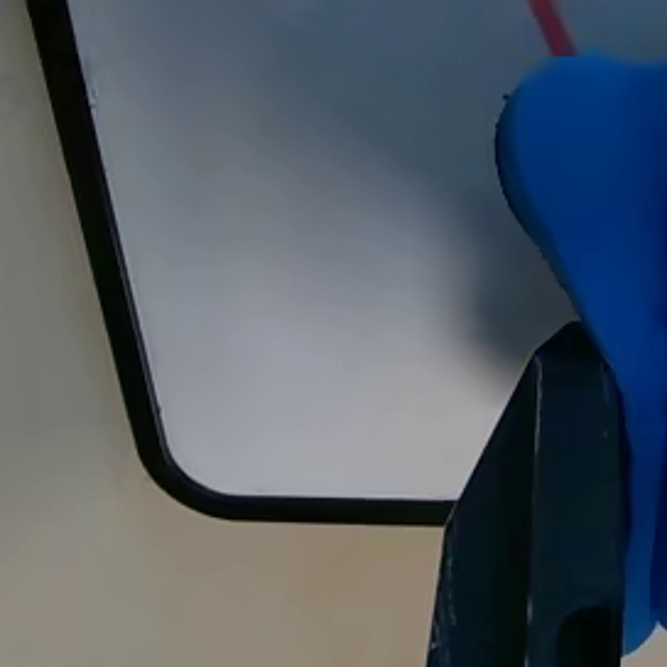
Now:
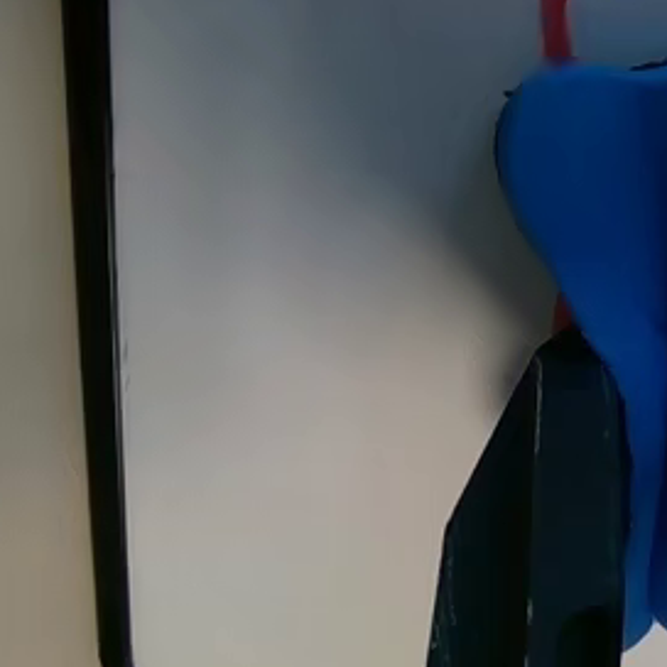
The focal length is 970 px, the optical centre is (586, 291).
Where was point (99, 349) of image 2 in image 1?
[68, 41]
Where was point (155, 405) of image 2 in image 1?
[141, 114]
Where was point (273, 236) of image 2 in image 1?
out of view
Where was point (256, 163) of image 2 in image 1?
out of view
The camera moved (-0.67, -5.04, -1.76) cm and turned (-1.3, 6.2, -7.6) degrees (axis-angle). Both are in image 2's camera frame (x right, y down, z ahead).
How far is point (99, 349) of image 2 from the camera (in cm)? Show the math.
Same point in image 1: (68, 41)
Lens distortion: small
Corrected for the turn = (68, 41) rotated by (1.3, -6.2, 7.6) degrees = (-37, -79)
Shift in y = -79 − 349 = -428 px
Pixels from centre = -79 − 291 = -370 px
Depth = (focal length × move down − pixels from centre × move ahead) ÷ shift = (970 × (-5.04) − (-370) × (-1.76)) ÷ (-428) = (-4888.8 − 651.2) ÷ (-428) = -5540 ÷ (-428) = 12.9 cm
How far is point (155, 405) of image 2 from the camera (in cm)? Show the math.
Same point in image 1: (141, 114)
Lens distortion: small
Corrected for the turn = (141, 114) rotated by (1.3, -6.2, 7.6) degrees = (36, 12)
Shift in y = 12 − 405 = -393 px
Pixels from centre = 12 − 291 = -279 px
Depth = (focal length × move down − pixels from centre × move ahead) ÷ shift = (970 × (-5.04) − (-279) × (-1.76)) ÷ (-393) = (-4888.8 − 491.04) ÷ (-393) = -5379.84 ÷ (-393) = 13.7 cm
